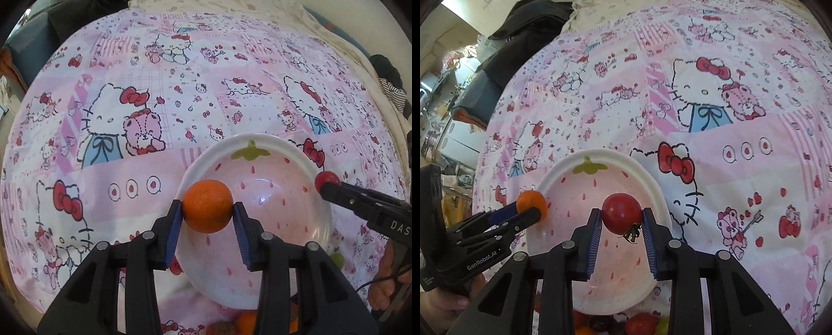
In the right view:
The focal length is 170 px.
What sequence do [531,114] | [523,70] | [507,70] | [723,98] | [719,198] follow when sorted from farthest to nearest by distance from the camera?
[507,70], [523,70], [531,114], [723,98], [719,198]

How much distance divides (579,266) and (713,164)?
0.14 m

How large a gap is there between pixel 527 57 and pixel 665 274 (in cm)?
87.5

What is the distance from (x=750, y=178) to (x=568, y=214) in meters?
0.22

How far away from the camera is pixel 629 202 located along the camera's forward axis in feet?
0.38

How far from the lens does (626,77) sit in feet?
0.83

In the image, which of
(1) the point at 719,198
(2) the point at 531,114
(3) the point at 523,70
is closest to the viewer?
(1) the point at 719,198

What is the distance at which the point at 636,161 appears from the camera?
173mm

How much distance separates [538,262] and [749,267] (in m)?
0.17

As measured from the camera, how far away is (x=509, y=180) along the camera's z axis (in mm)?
264

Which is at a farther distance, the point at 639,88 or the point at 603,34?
the point at 603,34

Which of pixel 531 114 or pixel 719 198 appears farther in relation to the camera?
pixel 531 114

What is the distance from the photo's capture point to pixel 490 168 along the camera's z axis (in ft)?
0.96

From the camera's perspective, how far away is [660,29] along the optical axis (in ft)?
0.85

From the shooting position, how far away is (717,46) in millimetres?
189

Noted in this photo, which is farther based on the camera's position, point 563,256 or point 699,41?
point 699,41

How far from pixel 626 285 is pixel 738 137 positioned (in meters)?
0.19

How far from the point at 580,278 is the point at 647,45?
1.174 feet

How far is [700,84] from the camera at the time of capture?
0.594ft

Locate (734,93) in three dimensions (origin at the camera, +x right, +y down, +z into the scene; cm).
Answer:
(13.2, -9.0, 15.5)

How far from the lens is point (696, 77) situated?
0.19 metres

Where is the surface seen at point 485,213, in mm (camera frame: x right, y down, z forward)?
(-183, 59, 154)

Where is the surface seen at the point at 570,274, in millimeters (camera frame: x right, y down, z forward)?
(-24, 47, 59)
